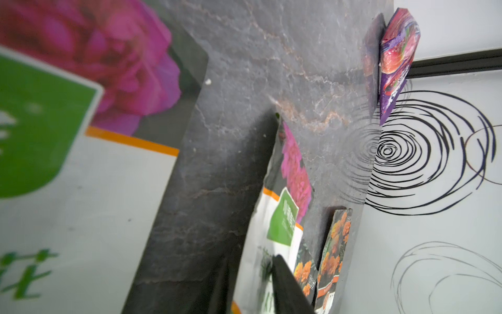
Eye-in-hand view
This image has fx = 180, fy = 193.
### Given the gripper's current pointing direction, how far ahead of the fingertips is the flower-field packet at (288,196)? No need to be exact.
20 millimeters

### From the wrist camera view, is the flower-field packet at (288,196) on the gripper's left side?
No

### How far is the flower-field packet at (288,196) displaced vertically from the end effector's aim, in the end effector frame? No need to be exact.
Up: 23 millimeters

